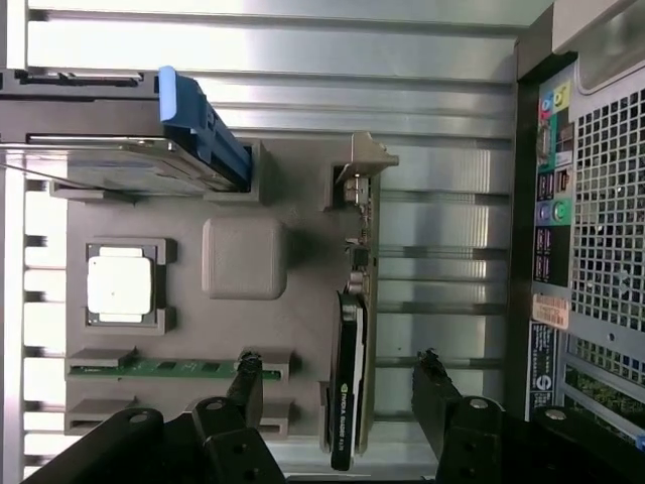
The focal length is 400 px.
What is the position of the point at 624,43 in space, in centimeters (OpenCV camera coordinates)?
(15.9, -10.6, 20.6)

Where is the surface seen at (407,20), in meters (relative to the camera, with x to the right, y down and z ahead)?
(0.061, -0.160, 0.279)

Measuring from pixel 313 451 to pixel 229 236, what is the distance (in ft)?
0.702

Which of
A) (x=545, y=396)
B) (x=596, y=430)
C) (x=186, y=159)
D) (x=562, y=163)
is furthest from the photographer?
(x=545, y=396)

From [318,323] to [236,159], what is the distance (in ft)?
0.427

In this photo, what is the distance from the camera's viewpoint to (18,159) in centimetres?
15.2

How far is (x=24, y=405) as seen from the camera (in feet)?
0.935

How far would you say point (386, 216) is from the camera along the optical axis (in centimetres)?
28.3

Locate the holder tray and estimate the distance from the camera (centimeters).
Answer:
[243, 257], 13.7 centimeters

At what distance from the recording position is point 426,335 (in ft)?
0.935

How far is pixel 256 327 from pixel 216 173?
130mm

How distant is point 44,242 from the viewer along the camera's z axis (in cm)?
28.2

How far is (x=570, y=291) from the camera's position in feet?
0.745

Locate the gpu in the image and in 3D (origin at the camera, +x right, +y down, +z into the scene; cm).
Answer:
(348, 343), at (1.4, 4.9, 20.2)

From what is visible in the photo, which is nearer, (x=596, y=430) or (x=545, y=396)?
(x=596, y=430)

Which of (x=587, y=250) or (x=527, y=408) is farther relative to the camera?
(x=527, y=408)

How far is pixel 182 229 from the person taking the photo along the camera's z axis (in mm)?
274

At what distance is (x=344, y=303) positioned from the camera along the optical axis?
209mm

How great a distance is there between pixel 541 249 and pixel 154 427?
25.0cm
